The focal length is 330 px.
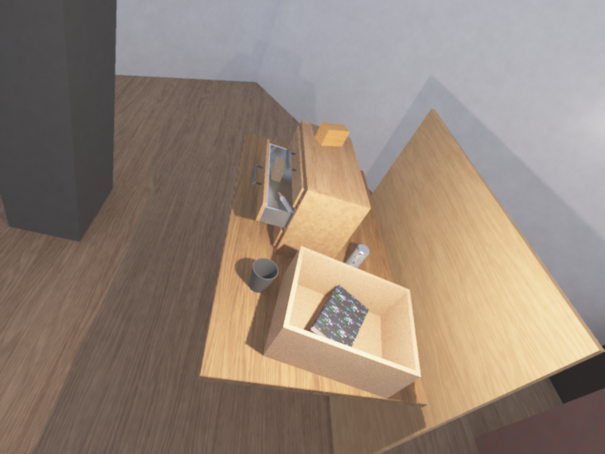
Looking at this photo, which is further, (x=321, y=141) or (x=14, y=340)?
(x=14, y=340)

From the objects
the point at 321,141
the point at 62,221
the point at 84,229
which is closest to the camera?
the point at 321,141

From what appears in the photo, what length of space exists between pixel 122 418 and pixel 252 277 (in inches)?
41.77

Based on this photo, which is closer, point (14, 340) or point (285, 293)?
point (285, 293)

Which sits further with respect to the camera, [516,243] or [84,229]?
[84,229]

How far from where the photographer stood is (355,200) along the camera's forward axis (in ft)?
3.601

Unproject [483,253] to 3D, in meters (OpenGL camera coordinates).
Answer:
(0.636, -0.092, -1.171)

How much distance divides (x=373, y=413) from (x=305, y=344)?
0.892m

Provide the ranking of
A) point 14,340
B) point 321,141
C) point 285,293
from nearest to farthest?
point 285,293, point 321,141, point 14,340

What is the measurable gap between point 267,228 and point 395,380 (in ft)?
2.276

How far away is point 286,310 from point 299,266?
0.162m

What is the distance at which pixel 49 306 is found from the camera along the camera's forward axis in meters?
1.692

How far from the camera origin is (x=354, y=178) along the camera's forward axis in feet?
3.919

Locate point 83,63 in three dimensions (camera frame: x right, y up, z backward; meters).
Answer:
(-0.942, 0.704, -1.435)

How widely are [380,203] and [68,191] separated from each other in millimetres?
1688

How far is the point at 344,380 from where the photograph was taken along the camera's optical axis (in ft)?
3.177

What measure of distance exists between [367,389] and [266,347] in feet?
1.068

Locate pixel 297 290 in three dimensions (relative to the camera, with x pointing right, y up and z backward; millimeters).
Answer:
(-17, -218, -1153)

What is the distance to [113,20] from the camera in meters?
1.613

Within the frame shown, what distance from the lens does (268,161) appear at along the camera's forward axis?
1.299 m

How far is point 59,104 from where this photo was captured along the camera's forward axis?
1411 mm

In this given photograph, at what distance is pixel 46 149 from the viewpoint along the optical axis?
155.8cm

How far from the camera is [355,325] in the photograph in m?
1.037
